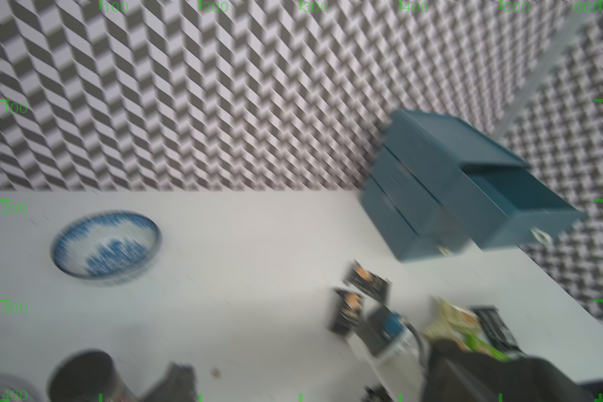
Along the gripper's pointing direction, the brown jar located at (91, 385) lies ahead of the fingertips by 72 mm.
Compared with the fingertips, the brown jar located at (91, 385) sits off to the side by 176 mm left.
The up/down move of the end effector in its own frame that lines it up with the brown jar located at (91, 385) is 124 mm down.
